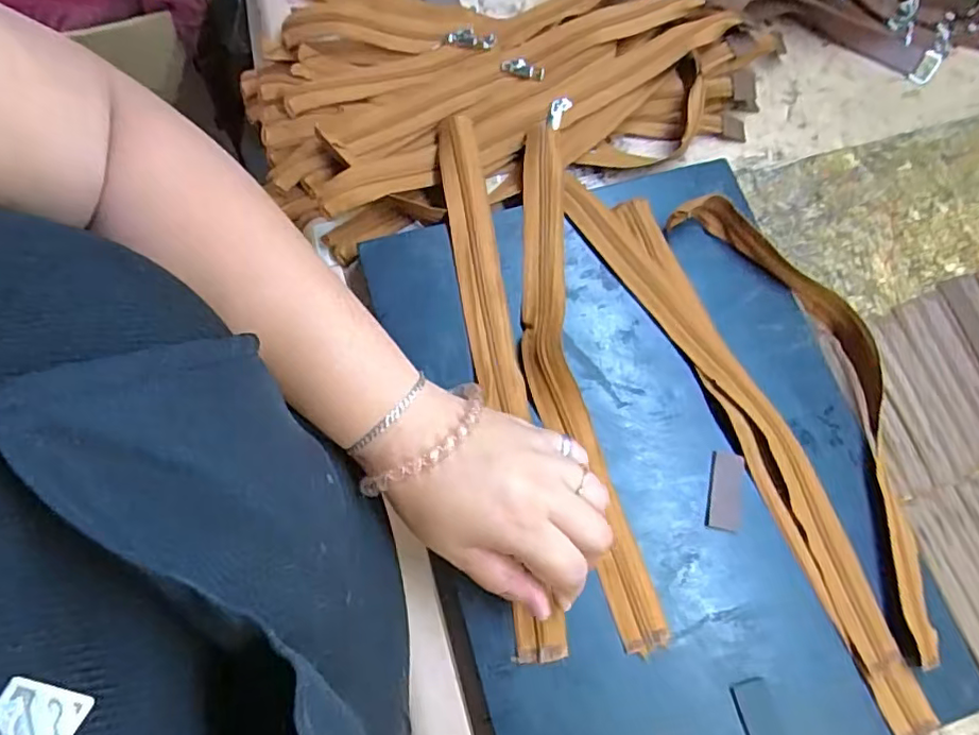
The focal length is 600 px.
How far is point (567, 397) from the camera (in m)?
0.390
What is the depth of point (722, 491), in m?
0.388
